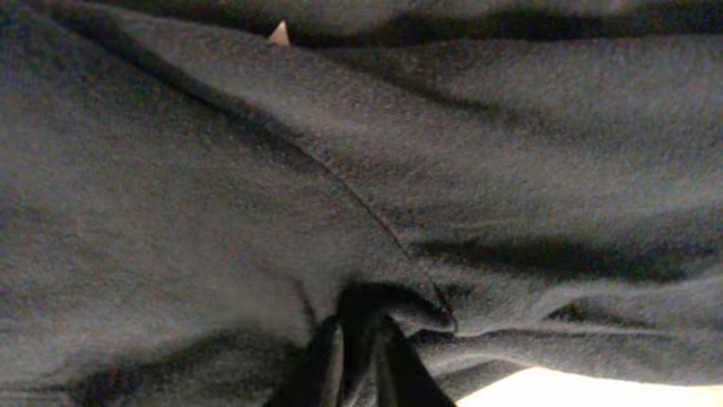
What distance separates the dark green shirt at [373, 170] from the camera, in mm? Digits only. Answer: 93
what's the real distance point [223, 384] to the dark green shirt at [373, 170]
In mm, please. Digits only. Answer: 76
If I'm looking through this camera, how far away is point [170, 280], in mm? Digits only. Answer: 98
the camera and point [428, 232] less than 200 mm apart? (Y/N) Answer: Y.
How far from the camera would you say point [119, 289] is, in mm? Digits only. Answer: 96
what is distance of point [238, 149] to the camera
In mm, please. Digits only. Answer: 86
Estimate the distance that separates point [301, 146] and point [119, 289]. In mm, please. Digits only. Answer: 62
